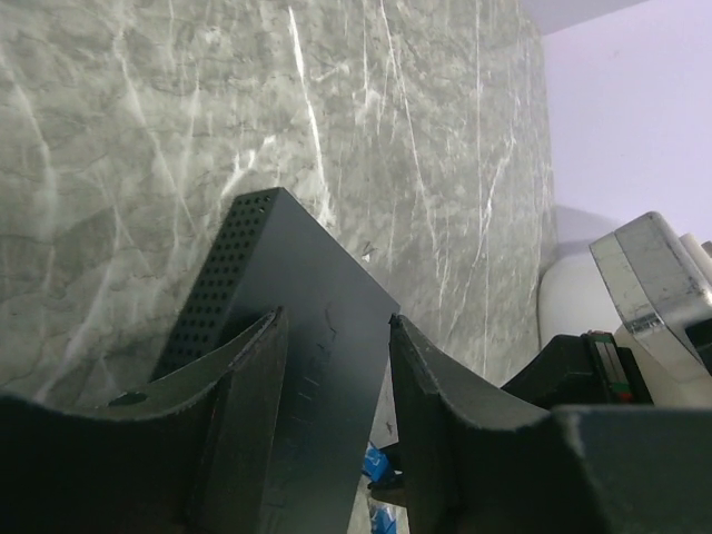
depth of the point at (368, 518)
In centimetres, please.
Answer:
roughly 23.9 centimetres
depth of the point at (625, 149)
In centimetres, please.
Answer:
roughly 69.3 centimetres
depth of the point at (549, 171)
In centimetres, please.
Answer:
roughly 70.0 centimetres
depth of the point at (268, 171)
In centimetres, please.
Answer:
roughly 18.8 centimetres
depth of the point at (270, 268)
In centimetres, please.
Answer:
roughly 15.4 centimetres
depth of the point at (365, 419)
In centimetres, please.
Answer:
roughly 19.7 centimetres
